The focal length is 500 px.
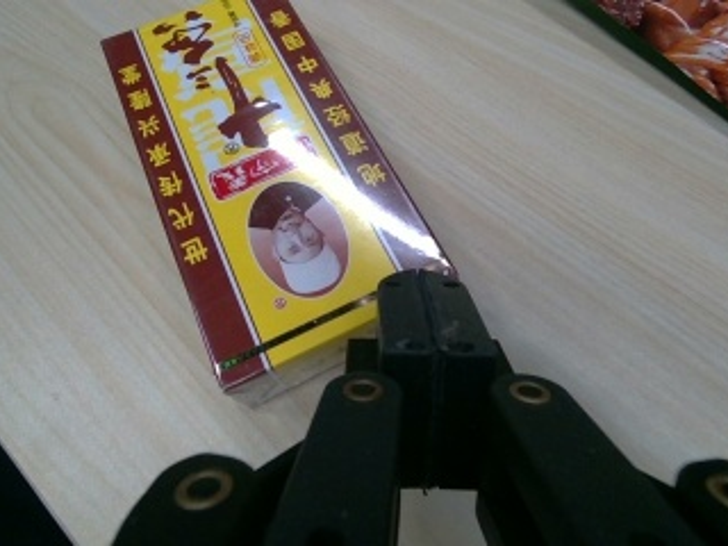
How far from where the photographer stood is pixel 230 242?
12.9 cm

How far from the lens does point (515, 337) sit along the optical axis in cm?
13.0

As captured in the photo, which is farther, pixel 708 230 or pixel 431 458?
pixel 708 230

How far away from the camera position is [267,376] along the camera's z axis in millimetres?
118

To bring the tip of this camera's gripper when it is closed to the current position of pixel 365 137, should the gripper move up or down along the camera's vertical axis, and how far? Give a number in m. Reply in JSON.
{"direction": "up", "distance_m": 0.044}

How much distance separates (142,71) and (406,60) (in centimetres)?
8.7

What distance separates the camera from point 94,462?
12.5 centimetres

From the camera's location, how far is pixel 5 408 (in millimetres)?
132

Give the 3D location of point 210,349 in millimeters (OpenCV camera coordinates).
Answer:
(-37, 18, 119)

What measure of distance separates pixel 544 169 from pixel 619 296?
0.044 metres

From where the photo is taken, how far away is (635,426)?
11.9cm

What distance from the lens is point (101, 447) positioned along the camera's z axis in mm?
126

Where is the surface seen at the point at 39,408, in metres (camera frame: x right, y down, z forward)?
(-0.086, 0.036, 0.132)

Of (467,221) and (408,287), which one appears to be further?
(467,221)

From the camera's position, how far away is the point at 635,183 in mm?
146

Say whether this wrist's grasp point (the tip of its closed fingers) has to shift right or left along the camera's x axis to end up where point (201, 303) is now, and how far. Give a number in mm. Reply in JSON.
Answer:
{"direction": "left", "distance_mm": 50}

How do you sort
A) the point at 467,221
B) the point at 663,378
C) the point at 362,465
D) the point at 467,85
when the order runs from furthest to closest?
the point at 467,85
the point at 467,221
the point at 663,378
the point at 362,465

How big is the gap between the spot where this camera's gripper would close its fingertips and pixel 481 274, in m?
0.035

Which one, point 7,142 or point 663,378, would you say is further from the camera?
point 7,142

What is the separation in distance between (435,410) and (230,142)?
0.100 metres

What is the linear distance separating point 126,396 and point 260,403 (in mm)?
37

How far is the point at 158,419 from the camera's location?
128 millimetres

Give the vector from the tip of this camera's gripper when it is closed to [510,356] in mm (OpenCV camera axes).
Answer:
(28, 15, 16)

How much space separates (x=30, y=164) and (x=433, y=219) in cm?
13.5

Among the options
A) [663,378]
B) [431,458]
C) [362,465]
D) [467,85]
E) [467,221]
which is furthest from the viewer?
[467,85]

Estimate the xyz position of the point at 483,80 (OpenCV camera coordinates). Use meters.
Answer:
(0.040, -0.065, 0.166)

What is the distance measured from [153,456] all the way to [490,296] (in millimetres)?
97
